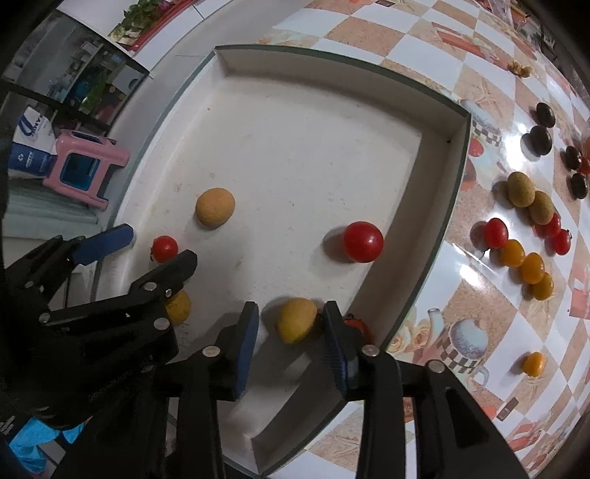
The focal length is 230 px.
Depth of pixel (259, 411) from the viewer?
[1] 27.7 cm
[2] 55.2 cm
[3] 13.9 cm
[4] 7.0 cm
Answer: [3]
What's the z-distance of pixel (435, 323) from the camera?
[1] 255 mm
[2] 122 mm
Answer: [2]
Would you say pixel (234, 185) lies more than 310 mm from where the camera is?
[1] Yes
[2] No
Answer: [2]
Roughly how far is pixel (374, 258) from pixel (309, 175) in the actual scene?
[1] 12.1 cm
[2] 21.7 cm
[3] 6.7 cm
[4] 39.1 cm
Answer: [3]
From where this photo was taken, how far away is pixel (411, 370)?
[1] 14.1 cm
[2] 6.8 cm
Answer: [2]
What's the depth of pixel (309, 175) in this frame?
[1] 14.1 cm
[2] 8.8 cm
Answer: [1]
